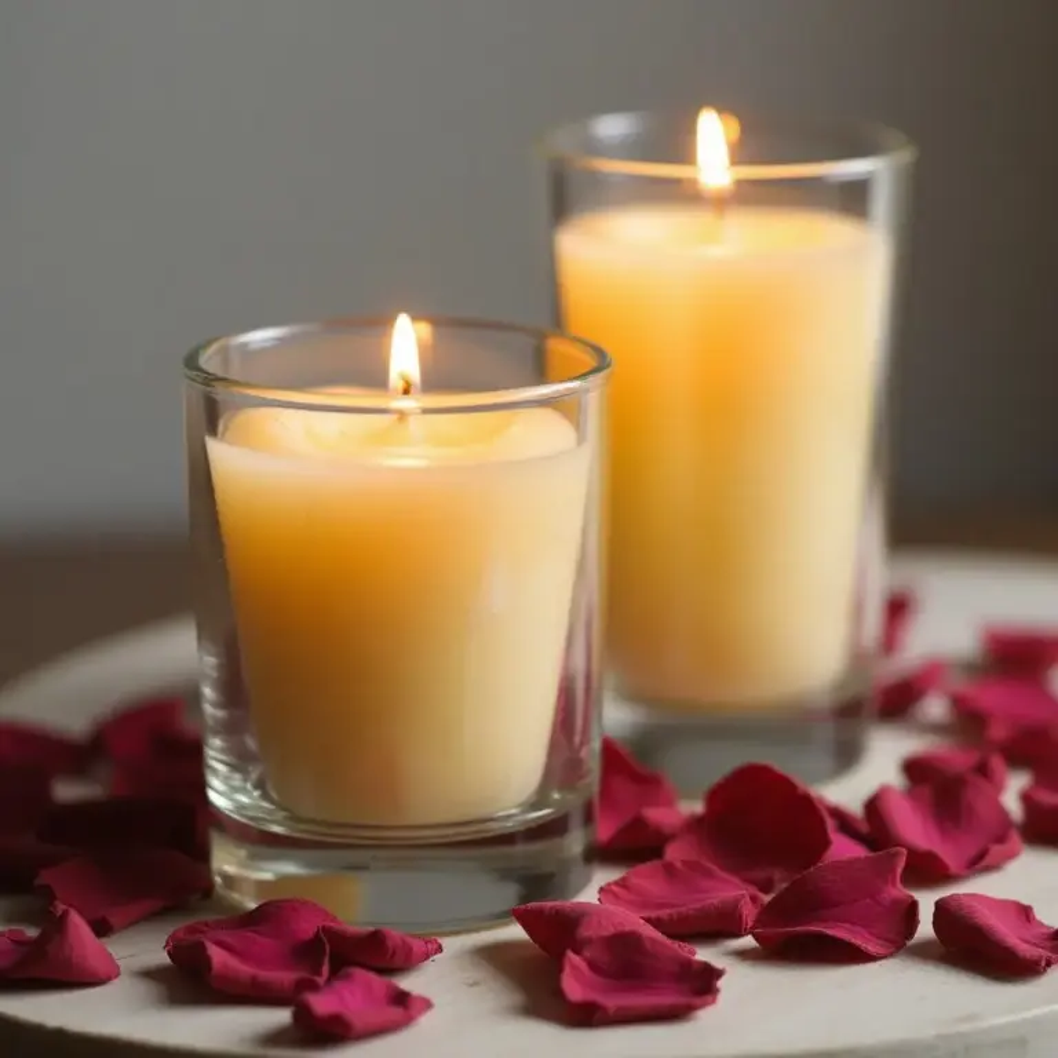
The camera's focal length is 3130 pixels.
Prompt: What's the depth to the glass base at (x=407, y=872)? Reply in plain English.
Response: It's roughly 550 mm from the lens.

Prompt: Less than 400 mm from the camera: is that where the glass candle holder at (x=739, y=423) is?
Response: no

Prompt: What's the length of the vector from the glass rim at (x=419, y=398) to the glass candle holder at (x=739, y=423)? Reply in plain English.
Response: Estimated: 121 mm.

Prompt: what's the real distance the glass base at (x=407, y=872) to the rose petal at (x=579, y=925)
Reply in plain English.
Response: They're about 38 mm apart.

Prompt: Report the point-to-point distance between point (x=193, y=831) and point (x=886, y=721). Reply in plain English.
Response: 167 mm or so.

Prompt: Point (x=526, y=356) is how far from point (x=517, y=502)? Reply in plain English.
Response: Roughly 45 mm.

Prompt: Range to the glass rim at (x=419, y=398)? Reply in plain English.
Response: About 525 mm from the camera.

